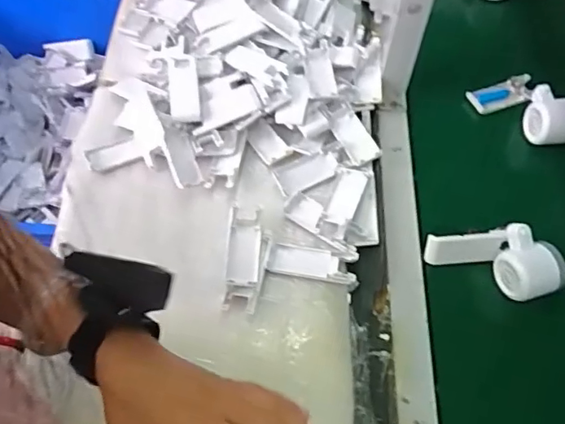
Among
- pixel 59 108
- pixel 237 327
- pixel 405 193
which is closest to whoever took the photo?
pixel 237 327

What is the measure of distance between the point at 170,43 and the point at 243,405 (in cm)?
60.8

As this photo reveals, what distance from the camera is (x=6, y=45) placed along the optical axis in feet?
3.359

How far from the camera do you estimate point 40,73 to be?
40.57 inches

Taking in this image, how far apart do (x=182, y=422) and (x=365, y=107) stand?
52.7 cm

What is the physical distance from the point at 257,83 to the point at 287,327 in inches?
12.85

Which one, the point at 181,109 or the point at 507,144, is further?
the point at 507,144

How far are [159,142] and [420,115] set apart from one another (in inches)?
15.84

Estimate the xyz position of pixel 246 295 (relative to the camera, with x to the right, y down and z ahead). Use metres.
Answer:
(-0.041, 0.095, 0.597)

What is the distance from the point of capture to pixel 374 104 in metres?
0.741

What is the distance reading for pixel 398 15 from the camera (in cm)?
68.1

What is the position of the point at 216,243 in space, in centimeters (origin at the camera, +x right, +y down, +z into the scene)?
(-7.9, 3.8, 63.4)

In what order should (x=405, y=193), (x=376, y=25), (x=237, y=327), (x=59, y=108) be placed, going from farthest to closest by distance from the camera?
(x=59, y=108) → (x=376, y=25) → (x=405, y=193) → (x=237, y=327)

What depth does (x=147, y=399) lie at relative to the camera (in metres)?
0.331

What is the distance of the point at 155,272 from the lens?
0.351m

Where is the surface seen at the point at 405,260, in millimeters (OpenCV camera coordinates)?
(143, 58, 628)

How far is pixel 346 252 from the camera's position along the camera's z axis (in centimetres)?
62.8

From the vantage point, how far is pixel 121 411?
33.6 cm

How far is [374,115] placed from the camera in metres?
0.744

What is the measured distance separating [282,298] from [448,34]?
0.582 metres

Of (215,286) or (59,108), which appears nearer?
(215,286)

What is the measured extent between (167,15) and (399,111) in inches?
15.20
